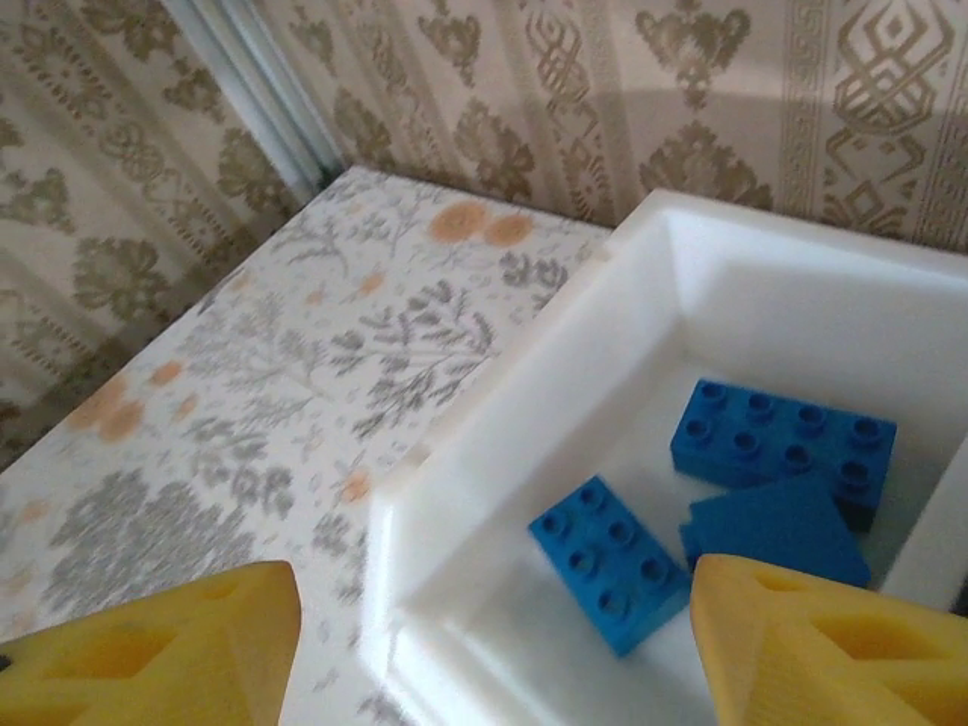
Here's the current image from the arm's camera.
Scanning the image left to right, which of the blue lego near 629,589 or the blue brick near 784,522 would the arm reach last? The blue brick.
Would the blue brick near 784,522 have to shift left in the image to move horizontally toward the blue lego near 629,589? Yes.
